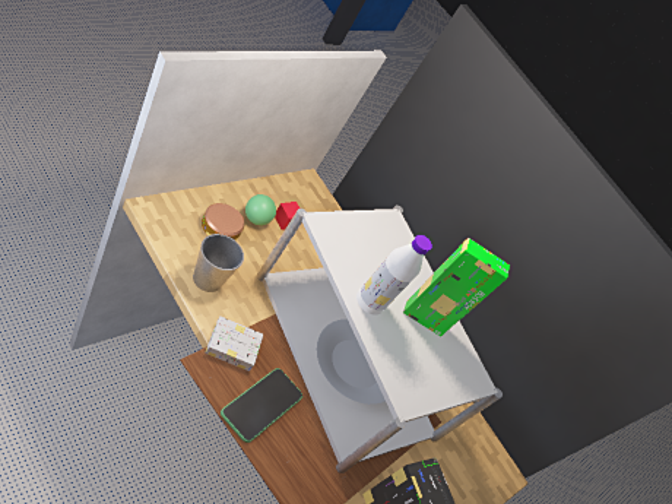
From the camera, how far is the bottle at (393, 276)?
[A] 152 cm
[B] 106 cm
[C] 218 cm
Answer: B
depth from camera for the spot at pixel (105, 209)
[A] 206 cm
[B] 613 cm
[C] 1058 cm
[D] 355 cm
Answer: A
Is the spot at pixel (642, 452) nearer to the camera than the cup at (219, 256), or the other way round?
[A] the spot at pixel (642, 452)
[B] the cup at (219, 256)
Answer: B
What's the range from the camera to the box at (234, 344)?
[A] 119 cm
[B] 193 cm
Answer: A
